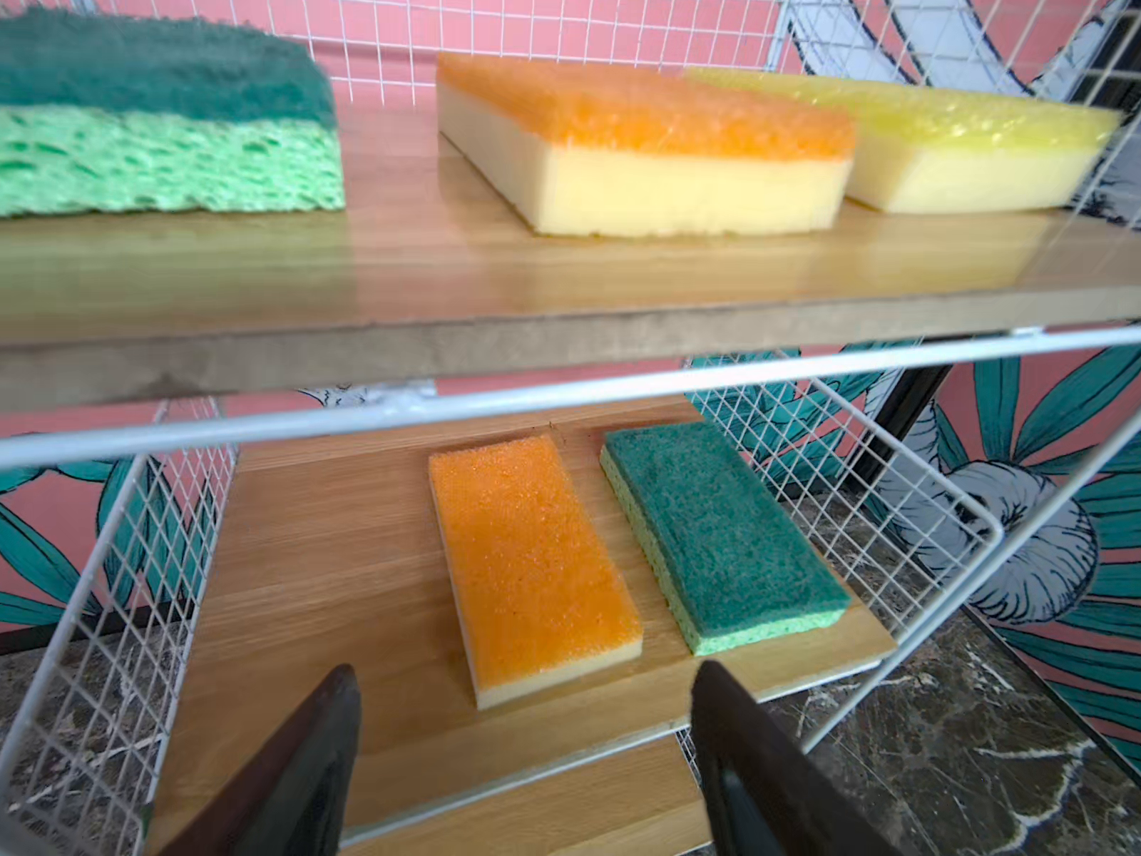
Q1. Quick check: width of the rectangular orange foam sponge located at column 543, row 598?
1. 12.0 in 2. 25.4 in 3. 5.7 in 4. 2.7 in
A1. 4.

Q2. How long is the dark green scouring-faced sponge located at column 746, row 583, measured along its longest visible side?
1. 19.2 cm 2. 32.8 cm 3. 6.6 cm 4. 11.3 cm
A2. 4.

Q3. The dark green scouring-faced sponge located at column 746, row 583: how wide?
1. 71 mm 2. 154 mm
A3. 1.

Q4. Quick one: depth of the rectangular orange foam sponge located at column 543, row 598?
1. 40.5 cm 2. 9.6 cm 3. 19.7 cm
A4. 3.

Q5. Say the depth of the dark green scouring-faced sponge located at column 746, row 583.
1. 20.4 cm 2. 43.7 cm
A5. 1.

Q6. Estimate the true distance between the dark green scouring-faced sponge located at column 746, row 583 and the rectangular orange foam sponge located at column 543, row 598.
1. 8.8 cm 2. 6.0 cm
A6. 1.

